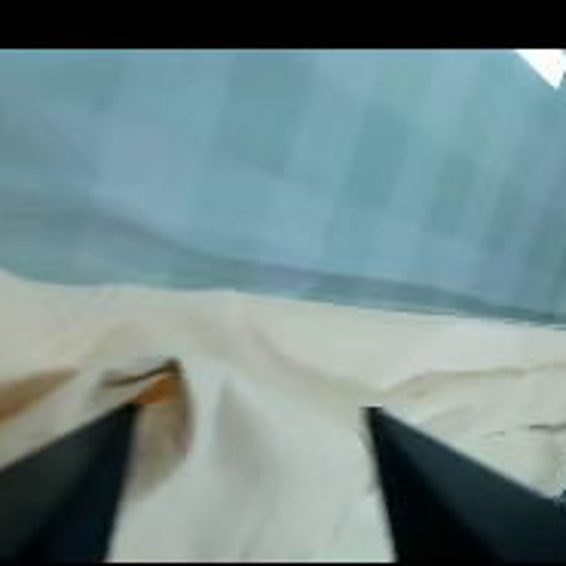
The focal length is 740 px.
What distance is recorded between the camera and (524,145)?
1.356ft

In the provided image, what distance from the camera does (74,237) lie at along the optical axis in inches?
7.94

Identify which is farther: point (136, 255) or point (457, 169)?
point (457, 169)

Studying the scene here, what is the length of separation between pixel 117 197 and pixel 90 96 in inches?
1.16

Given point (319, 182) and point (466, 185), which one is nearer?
point (319, 182)

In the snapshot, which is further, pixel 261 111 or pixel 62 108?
pixel 261 111

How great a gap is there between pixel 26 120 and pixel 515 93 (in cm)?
27.9

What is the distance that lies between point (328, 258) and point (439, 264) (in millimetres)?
99

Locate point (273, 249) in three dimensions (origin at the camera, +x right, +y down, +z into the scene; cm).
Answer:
(-0.3, -1.2, 26.9)

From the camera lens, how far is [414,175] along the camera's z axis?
331mm

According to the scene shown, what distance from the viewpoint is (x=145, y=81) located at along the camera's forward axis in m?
0.204

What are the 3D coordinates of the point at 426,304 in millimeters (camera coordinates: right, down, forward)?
(74, 11, 380)

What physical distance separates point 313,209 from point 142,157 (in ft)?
0.287

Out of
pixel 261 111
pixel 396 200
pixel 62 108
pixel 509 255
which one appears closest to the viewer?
pixel 62 108

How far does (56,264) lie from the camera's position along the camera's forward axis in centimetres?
20.0

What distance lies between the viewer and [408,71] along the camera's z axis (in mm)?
301

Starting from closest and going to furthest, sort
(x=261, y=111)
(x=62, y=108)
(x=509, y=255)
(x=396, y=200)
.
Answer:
(x=62, y=108)
(x=261, y=111)
(x=396, y=200)
(x=509, y=255)

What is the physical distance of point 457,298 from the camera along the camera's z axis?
1.331 ft

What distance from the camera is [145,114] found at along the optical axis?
20.8cm

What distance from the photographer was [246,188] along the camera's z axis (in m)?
0.249

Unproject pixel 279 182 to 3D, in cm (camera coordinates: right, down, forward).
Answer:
(-0.1, -3.6, 26.1)

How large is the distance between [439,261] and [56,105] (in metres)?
0.235
